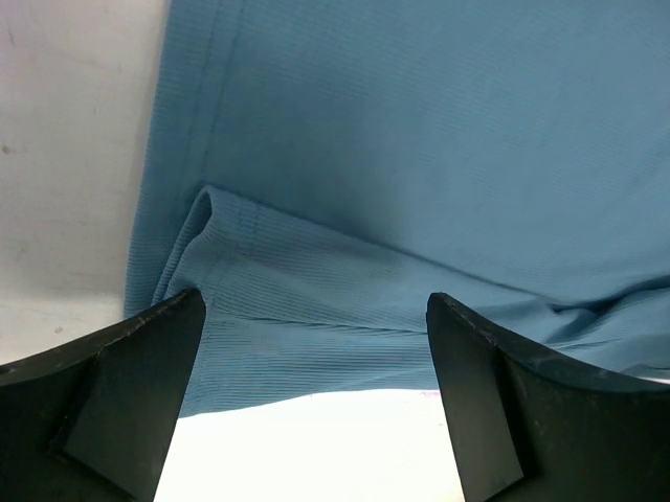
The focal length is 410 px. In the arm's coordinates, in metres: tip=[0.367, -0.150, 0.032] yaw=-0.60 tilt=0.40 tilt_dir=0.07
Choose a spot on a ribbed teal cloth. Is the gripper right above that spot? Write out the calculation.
Ribbed teal cloth: at (359, 157)
Going straight down, the gripper lands at: (303, 281)
Error right in the picture ≈ 0.024 m
Error up in the picture ≈ 0.045 m
Picture right, in the arm's axes = (cos(yaw), sin(yaw)) = (cos(-0.60), sin(-0.60)) = (0.825, -0.565)
Picture up, in the arm's axes = (-sin(yaw), cos(yaw)) = (0.565, 0.825)
Move = error right × picture right + error up × picture up = 0.024 × (0.825, -0.565) + 0.045 × (0.565, 0.825) = (0.045, 0.024) m
New position = tip + move = (0.367, -0.150) + (0.045, 0.024) = (0.412, -0.126) m
Length of the move = √(0.045² + 0.024²) = 0.051 m
Lined up (within 0.02 m)? 0.051 ≥ 0.02, so no
